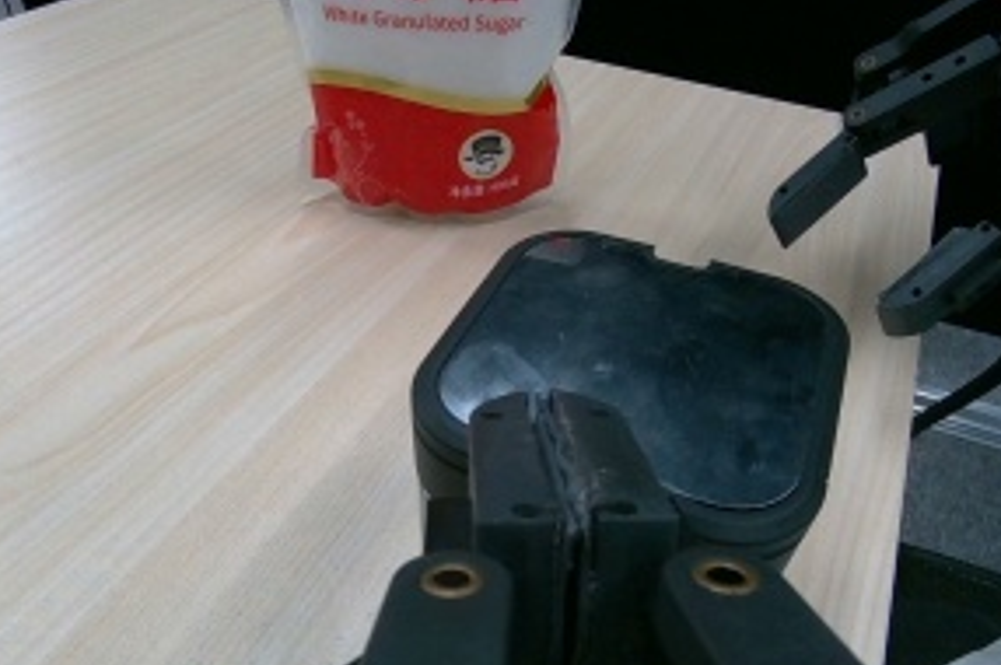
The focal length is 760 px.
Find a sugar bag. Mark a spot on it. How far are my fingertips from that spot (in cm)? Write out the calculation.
Where the fingertips would meet: at (544, 453), depth ≈ 11.4 cm
Sugar bag: at (432, 89), depth ≈ 29.3 cm
Forward = object depth − fingertip depth = 29.3 − 11.4 = 17.9 cm
Right of the fingertips ≈ -2.8 cm
Down from the fingertips ≈ -12.9 cm
Total distance = √(forward² + right² + down²) = √(17.9² + (-2.8)² + (-12.9)²) = 22.2 cm
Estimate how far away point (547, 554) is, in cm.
7.8
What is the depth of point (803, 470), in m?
0.123
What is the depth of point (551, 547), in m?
0.078
